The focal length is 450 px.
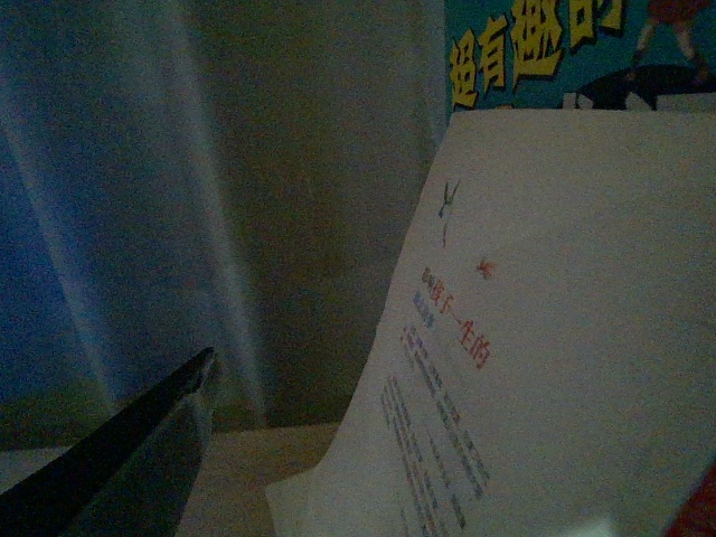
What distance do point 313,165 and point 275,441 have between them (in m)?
0.222

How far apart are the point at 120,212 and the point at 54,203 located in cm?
5.2

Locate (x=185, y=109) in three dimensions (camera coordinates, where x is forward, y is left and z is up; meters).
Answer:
(0.346, 0.134, 0.129)

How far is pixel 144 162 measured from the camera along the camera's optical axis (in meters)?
0.360

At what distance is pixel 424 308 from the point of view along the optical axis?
0.500 ft

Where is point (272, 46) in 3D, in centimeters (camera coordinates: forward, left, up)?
(33.8, 6.5, 17.4)

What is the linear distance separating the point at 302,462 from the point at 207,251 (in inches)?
7.62

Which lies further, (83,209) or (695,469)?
(83,209)

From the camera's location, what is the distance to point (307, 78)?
1.137 feet

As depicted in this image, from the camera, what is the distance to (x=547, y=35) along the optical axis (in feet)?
0.367

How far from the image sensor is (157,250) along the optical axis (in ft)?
1.260

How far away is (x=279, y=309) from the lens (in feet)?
1.356

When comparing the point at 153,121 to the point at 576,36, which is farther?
the point at 153,121

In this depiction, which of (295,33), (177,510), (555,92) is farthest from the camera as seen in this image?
(295,33)

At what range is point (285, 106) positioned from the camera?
1.158 feet

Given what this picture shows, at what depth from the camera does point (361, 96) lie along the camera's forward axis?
1.163 feet

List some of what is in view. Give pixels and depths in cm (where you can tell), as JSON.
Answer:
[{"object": "cubby floor", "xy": [241, 463], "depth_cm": 31.0}, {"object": "thin white book", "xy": [559, 337]}, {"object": "teal book", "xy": [537, 50], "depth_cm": 11.7}]

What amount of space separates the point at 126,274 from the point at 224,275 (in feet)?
0.276
